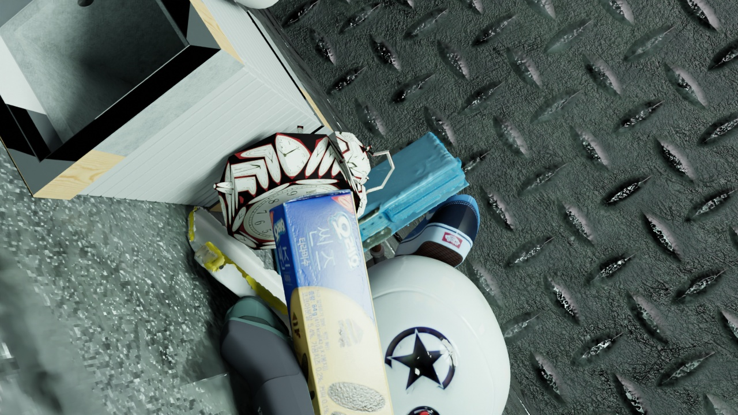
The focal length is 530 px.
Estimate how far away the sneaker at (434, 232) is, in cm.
75.2
